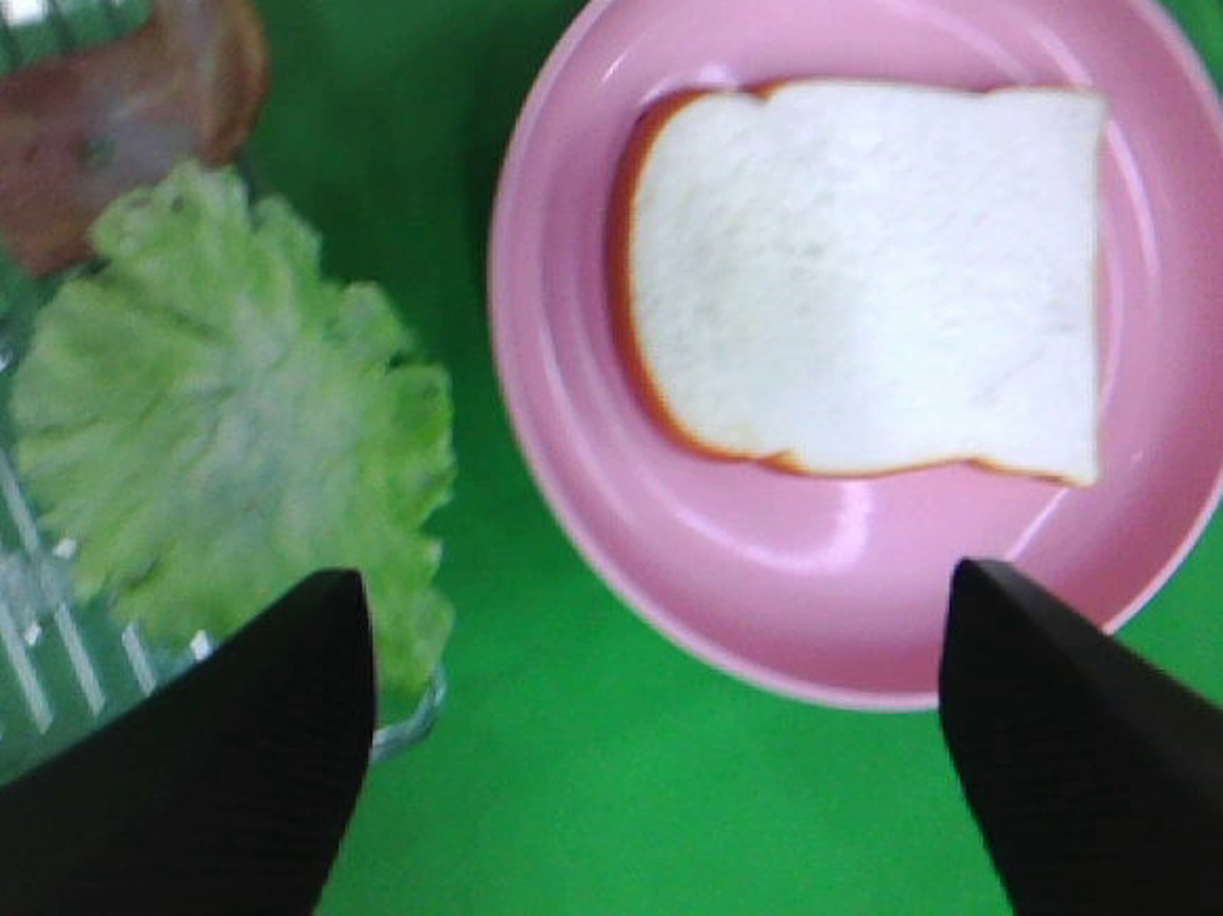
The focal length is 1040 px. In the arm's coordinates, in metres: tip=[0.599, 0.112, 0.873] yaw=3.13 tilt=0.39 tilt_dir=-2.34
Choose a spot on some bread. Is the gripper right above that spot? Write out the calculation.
Bread: at (853, 262)
Spot straight below the gripper: (487, 443)
Gap right in the picture ≈ 0.084 m
Gap up in the picture ≈ 0.046 m
Picture right, in the arm's axes = (cos(yaw), sin(yaw)) = (cos(3.13), sin(3.13)) = (-1.000, 0.012)
Picture up, in the arm's axes = (-sin(yaw), cos(yaw)) = (-0.012, -1.000)
Move = gap right · picture right + gap up · picture up = 0.084 · (-1.000, 0.012) + 0.046 · (-0.012, -1.000) = (-0.085, -0.045) m
Target = tip + move = (0.599, 0.112) + (-0.085, -0.045) = (0.514, 0.067) m
Distance to move = √((-0.085)² + (-0.045)²) = 0.096 m
Lined up (within 0.02 m)? 0.096 ≥ 0.02, so no
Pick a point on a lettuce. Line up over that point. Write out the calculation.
Lettuce: at (230, 415)
Spot straight below the gripper: (487, 443)
Gap right in the picture ≈ -0.056 m
Gap up in the picture ≈ 0.010 m
Picture right, in the arm's axes = (cos(yaw), sin(yaw)) = (cos(3.13), sin(3.13)) = (-1.000, 0.012)
Picture up, in the arm's axes = (-sin(yaw), cos(yaw)) = (-0.012, -1.000)
Move = gap right · picture right + gap up · picture up = -0.056 · (-1.000, 0.012) + 0.010 · (-0.012, -1.000) = (0.056, -0.011) m
Target = tip + move = (0.599, 0.112) + (0.056, -0.011) = (0.655, 0.101) m
Distance to move = √(0.056² + (-0.011)²) = 0.057 m
Lined up before the move (within 0.02 m)? 0.057 ≥ 0.02, so no
